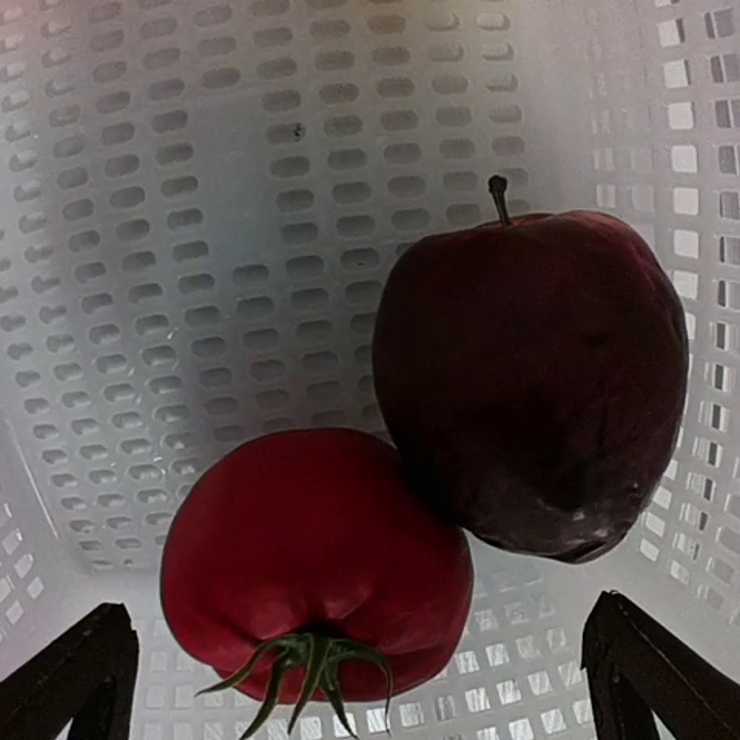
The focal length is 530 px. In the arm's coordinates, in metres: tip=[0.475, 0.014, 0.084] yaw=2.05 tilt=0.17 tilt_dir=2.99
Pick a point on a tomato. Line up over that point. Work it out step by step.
Tomato: pixel (316, 563)
Going straight down, the gripper lands at: (353, 607)
Offset right in the picture ≈ -0.007 m
Offset up in the picture ≈ 0.010 m
Picture right, in the arm's axes = (cos(yaw), sin(yaw)) = (cos(2.05), sin(2.05)) = (-0.461, 0.887)
Picture up, in the arm's axes = (-sin(yaw), cos(yaw)) = (-0.887, -0.461)
Move = offset right × picture right + offset up × picture up = -0.007 × (-0.461, 0.887) + 0.010 × (-0.887, -0.461) = (-0.006, -0.011) m
Goal = tip + move = (0.475, 0.014) + (-0.006, -0.011) = (0.469, 0.003) m
Distance to move = √((-0.006)² + (-0.011)²) = 0.013 m
Already lined up (within 0.02 m)? 0.013 < 0.02, so yes
